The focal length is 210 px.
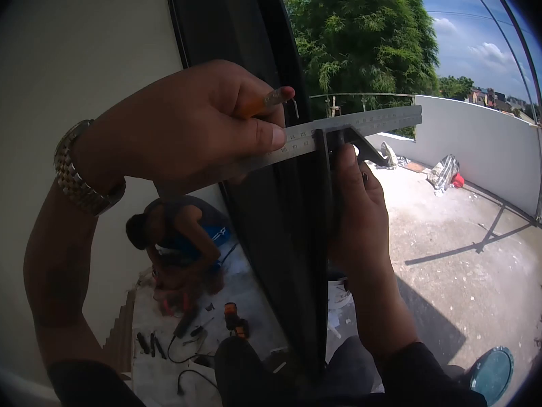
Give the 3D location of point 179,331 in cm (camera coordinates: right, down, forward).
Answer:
(-55.4, 79.7, 101.7)

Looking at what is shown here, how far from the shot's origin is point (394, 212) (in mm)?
1747

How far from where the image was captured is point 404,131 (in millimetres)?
3878

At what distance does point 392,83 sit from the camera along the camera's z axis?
132.88 inches

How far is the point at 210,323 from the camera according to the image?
3.522 ft

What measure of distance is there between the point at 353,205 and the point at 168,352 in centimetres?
131.4

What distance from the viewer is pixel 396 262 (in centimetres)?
130.1

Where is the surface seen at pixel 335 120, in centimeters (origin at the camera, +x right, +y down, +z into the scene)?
(5.7, -7.1, 16.4)

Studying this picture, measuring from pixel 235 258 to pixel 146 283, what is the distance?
81.3cm

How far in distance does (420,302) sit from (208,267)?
1403 mm

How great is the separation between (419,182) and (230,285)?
239.5 cm

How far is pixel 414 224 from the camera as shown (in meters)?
1.549

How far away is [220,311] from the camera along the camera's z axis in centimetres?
114.6

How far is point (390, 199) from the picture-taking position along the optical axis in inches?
74.83

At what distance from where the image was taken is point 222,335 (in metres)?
0.979

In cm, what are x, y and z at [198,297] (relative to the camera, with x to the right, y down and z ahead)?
(-47.3, 62.0, 120.8)
